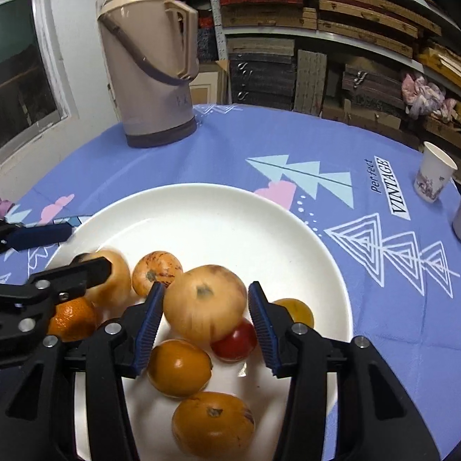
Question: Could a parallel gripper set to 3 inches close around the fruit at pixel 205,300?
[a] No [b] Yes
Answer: [b] Yes

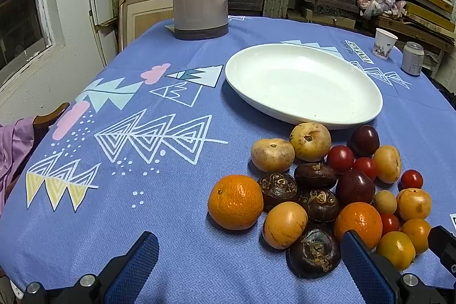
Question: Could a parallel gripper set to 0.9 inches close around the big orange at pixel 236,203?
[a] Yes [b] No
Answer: [b] No

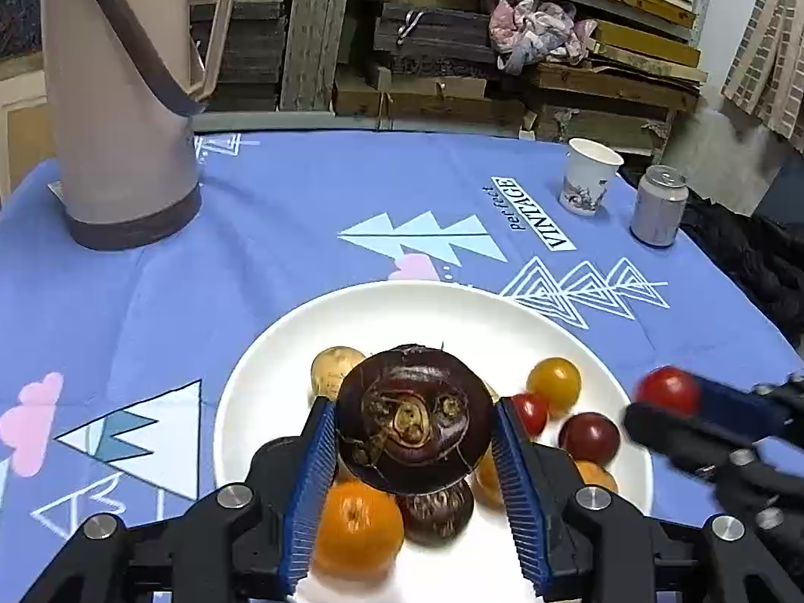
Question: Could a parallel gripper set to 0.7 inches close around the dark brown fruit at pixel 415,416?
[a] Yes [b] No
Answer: [b] No

